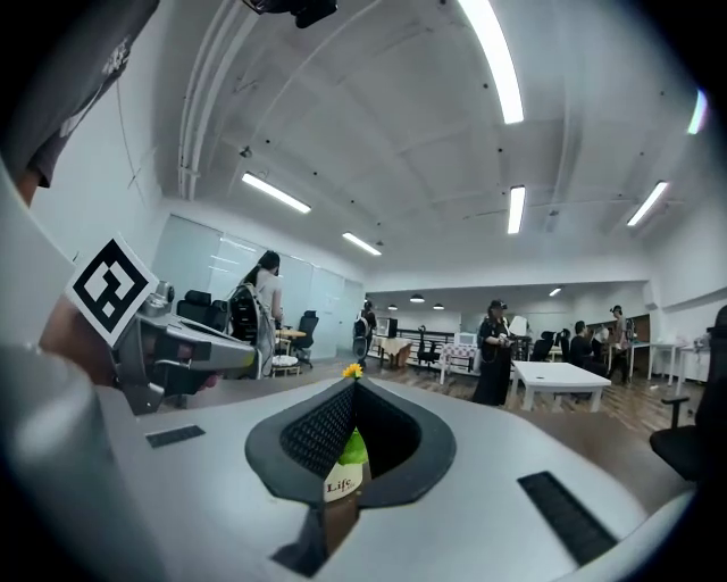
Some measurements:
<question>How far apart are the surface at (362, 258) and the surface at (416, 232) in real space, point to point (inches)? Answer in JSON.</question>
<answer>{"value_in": 77.1}</answer>
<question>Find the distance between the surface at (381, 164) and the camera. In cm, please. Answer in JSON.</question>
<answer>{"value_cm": 265.2}</answer>
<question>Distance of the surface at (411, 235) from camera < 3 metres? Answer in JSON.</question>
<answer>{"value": false}</answer>
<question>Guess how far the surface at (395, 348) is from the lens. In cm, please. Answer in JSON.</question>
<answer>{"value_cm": 376.2}</answer>
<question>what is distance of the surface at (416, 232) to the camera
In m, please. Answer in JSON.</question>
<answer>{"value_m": 4.638}</answer>
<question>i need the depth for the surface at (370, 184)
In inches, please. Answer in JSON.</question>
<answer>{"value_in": 125.2}</answer>
